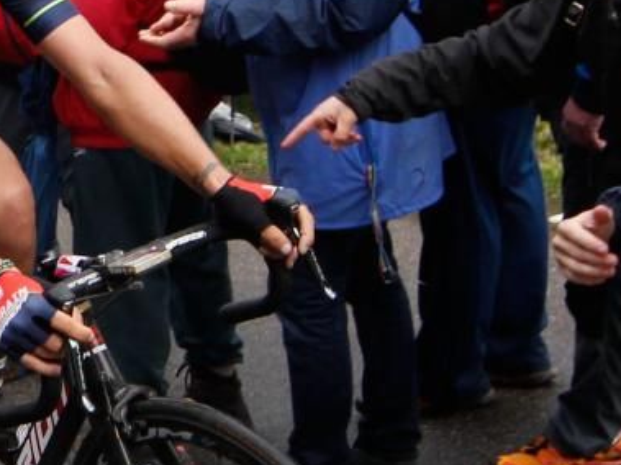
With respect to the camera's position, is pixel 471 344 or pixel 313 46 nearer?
pixel 313 46

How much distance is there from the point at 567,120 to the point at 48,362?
6.34 ft

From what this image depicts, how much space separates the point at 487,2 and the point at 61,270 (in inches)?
87.9

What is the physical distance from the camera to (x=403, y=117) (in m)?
4.44

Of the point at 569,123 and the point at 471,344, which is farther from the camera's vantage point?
the point at 471,344

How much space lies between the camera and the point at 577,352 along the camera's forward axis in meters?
5.15

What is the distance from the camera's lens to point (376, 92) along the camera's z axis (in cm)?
440

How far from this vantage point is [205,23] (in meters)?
4.89

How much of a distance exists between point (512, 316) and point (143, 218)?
49.7 inches

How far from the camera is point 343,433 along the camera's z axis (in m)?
5.08

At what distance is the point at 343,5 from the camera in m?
4.74

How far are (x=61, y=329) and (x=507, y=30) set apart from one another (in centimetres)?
179

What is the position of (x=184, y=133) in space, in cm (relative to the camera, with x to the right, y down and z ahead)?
(-27, -21, 384)

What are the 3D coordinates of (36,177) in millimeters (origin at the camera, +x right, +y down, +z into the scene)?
(-916, -184, 5994)

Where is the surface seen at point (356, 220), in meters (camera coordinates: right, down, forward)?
(0.12, -0.03, 4.87)

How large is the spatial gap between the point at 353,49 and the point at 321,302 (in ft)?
2.29

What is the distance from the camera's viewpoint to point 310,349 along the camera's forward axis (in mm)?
4976

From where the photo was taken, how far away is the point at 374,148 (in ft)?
16.0

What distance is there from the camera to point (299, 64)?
498cm

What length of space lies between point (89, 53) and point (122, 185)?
1483 millimetres
